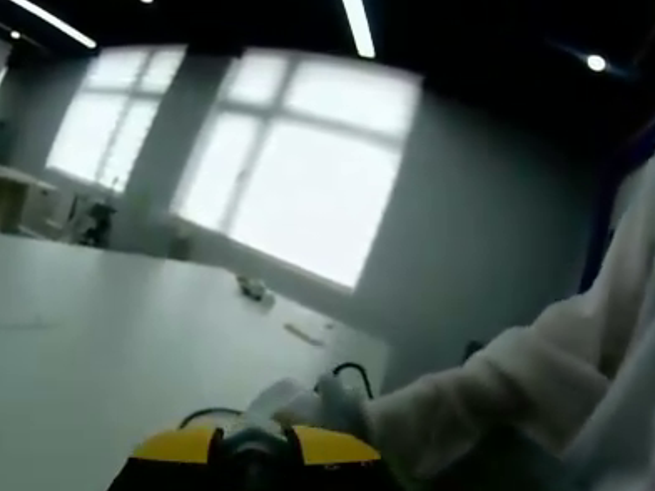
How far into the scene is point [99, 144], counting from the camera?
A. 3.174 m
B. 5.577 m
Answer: A. 3.174 m
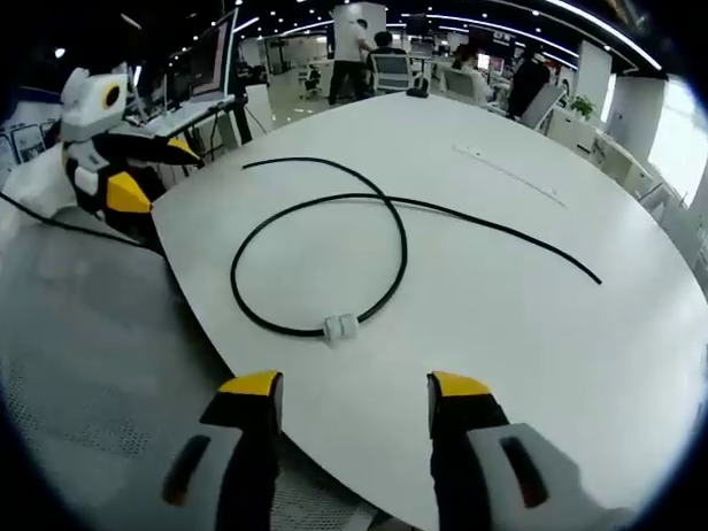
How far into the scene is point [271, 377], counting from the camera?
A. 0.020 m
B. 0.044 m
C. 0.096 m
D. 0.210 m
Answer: C. 0.096 m
